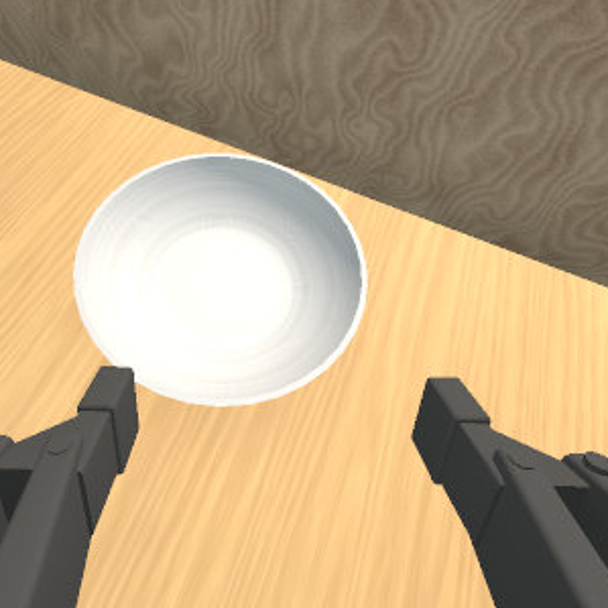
the bowl near (220,279) depth estimate (centimeters): 22.1
lens-to-point at (159,574) distance (centimeters): 16.2
the point at (96,232) distance from the bowl near (220,279) (centimeters): 7.2
the point at (348,562) observed depth (centimeters): 18.2
the point at (96,232) vs the point at (51,137) closest: point at (96,232)
the point at (413,415) depth from viewpoint (centimeters): 21.8
the point at (462,106) z distance from camera (centimeters): 23.5
